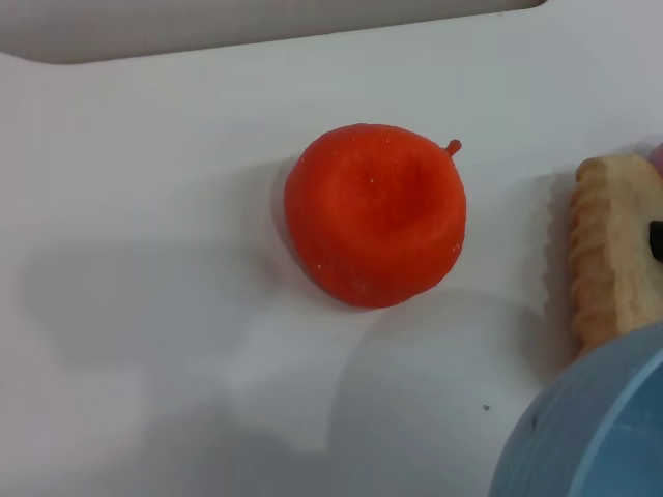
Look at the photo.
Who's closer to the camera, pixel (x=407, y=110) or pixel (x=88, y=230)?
pixel (x=88, y=230)
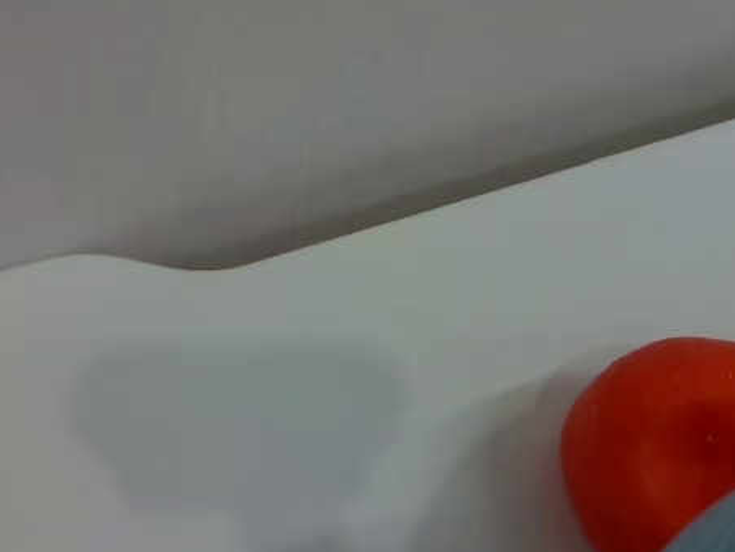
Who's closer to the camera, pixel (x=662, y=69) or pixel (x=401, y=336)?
pixel (x=401, y=336)
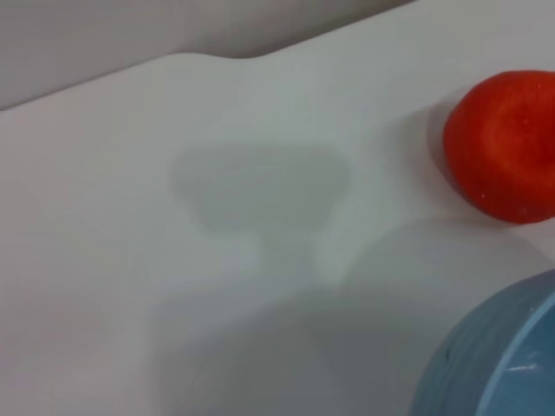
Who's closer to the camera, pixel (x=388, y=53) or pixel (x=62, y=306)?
pixel (x=62, y=306)
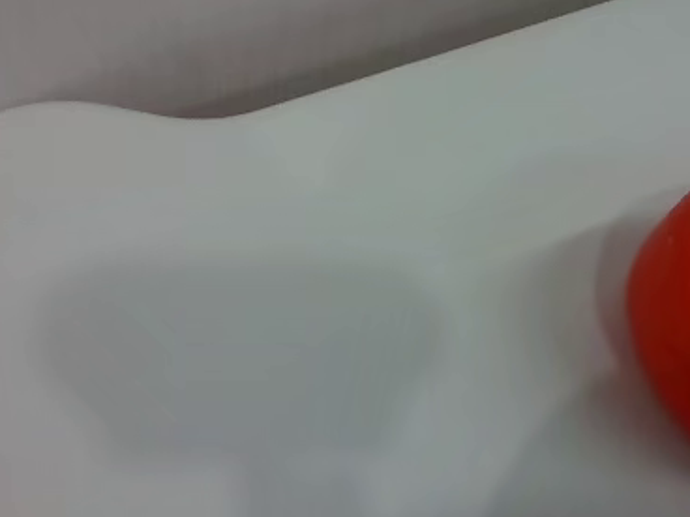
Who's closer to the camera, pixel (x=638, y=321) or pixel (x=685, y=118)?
pixel (x=638, y=321)
